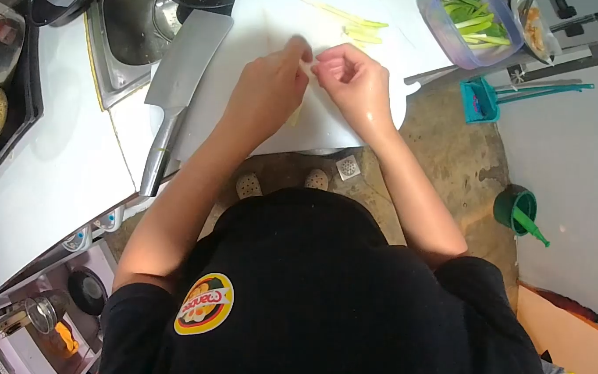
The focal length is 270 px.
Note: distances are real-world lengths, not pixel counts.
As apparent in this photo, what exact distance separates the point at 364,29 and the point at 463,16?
0.21 metres

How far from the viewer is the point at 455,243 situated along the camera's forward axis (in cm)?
29.5

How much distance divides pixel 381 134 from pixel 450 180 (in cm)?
133.4

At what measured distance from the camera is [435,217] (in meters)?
0.30

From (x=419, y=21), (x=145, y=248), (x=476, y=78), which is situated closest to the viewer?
(x=145, y=248)

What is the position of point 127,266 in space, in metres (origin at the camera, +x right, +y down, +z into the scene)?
(-0.191, 0.085, 0.247)

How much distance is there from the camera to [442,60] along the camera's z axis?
1.260ft

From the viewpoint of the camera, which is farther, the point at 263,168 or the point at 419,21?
the point at 263,168

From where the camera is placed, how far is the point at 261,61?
251 mm

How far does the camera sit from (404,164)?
29.3 cm

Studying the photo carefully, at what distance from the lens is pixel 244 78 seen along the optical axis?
0.26 metres

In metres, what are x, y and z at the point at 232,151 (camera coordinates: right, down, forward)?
(-0.067, -0.037, 0.269)

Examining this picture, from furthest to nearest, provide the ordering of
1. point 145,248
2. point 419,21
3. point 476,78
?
1. point 476,78
2. point 419,21
3. point 145,248

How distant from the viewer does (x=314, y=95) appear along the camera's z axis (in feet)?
1.20

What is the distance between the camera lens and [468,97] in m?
1.32

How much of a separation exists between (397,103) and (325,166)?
3.038 ft

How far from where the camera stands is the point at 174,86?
1.086 ft

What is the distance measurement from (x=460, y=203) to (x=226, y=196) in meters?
1.31

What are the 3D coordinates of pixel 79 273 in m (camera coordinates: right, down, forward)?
(-1.236, 0.463, 1.089)

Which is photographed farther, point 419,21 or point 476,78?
point 476,78

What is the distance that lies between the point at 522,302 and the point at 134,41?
264.7 cm

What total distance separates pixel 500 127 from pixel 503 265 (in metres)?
0.96

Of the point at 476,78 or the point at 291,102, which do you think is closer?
the point at 291,102
